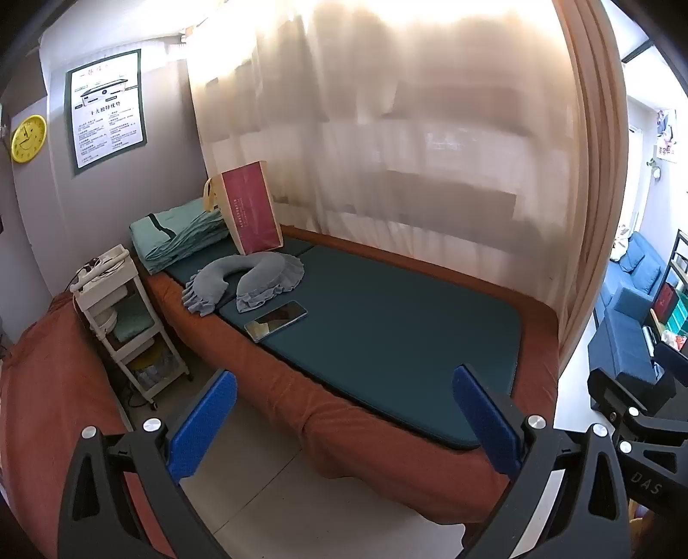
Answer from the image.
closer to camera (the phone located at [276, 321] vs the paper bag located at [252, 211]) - The phone.
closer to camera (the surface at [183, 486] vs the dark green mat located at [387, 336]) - The dark green mat located at [387, 336].
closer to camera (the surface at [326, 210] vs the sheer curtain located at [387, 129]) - The sheer curtain located at [387, 129].
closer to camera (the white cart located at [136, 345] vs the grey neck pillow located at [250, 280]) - The grey neck pillow.
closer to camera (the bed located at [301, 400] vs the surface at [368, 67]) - The bed located at [301, 400].
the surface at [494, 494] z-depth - 0.299 meters.
